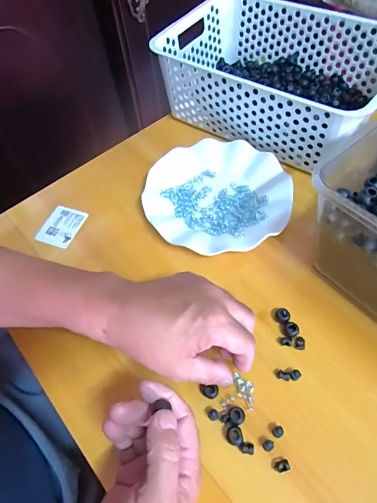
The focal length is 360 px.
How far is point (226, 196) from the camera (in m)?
0.457
